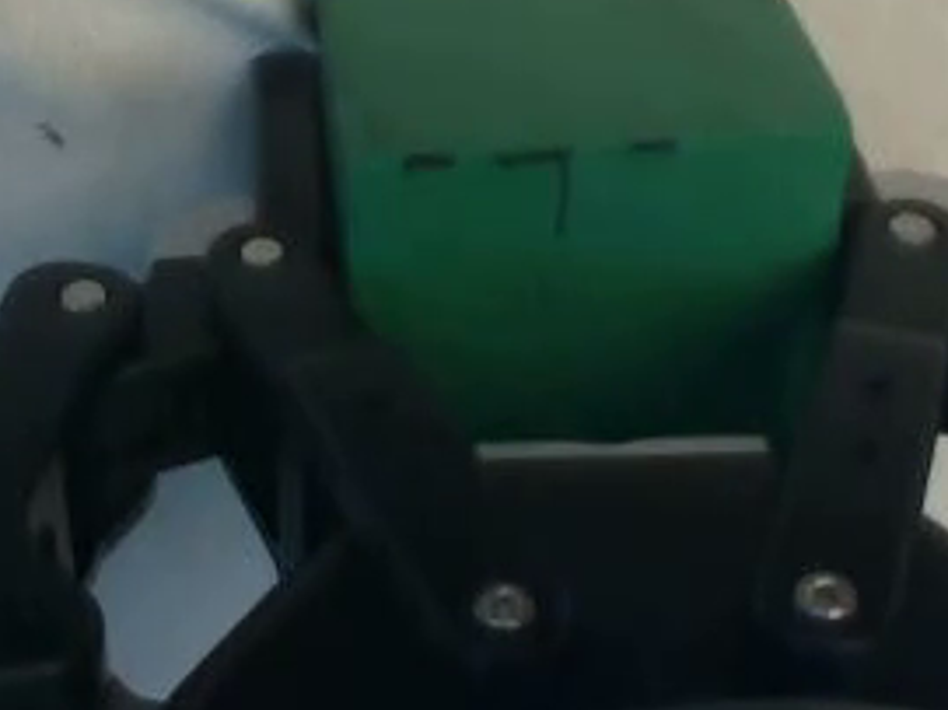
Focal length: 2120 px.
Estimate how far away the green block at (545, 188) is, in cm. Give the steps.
True size ≈ 4.7 cm
Edges: (337, 205), (853, 164)
Apparent size = √((853 − 337)² + (205 − 164)²) = 518 px
Depth = focal length × true size ÷ apparent size = 2120 × 4.7 ÷ 518 = 19.2 cm
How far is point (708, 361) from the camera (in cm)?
20.8
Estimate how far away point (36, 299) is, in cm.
19.6
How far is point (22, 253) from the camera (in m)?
0.260
